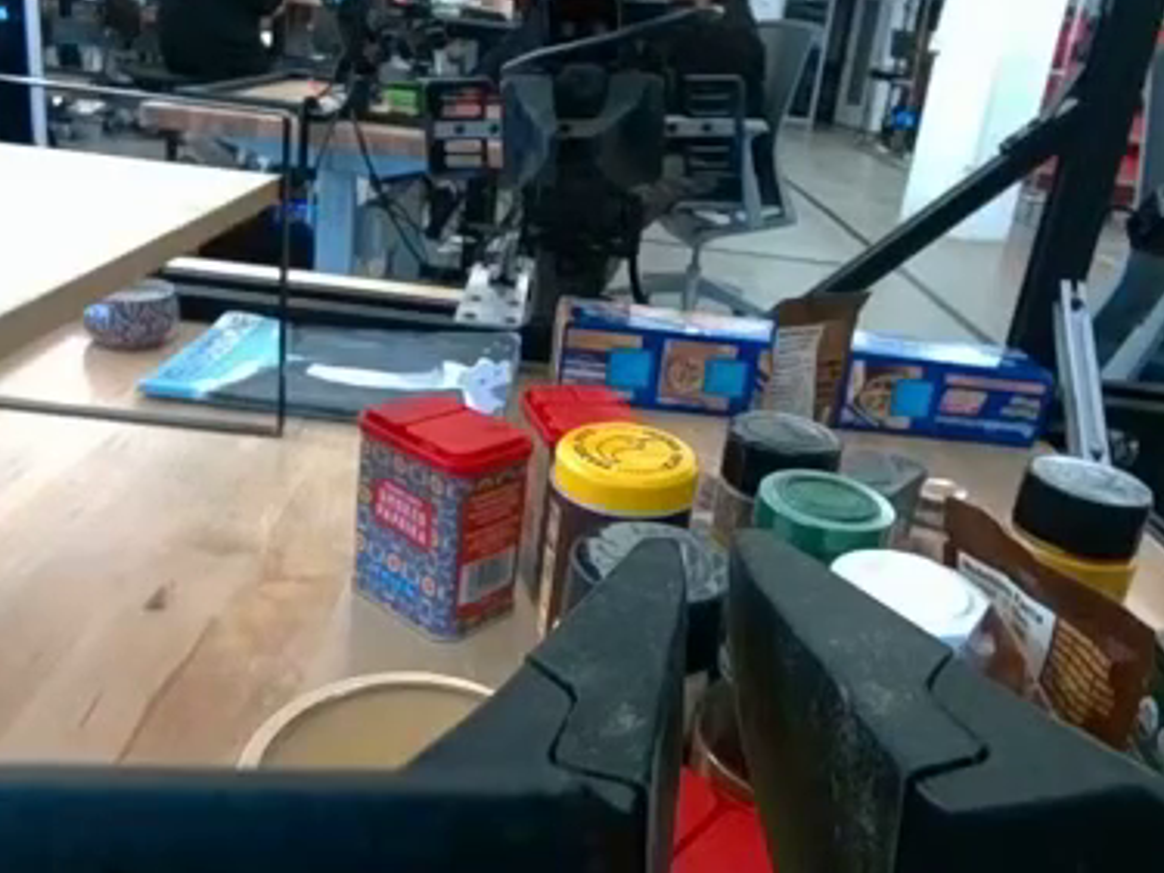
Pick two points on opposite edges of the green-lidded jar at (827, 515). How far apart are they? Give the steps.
Physical size ≈ 4.2 cm
Opposite edges: (762, 487), (885, 540)
Size in pixels = √((885 − 762)² + (540 − 487)²) = 134 px
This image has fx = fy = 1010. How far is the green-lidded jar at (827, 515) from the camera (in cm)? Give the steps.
Distance = focal length × physical size ÷ size in pixels = 1010 × 4.2 ÷ 134 = 31.7 cm
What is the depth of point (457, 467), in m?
0.383
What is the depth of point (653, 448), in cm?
34.2
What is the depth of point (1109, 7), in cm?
67.2
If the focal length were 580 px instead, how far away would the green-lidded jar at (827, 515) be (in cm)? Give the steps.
Distance = focal length × physical size ÷ size in pixels = 580 × 4.2 ÷ 134 = 18.2 cm
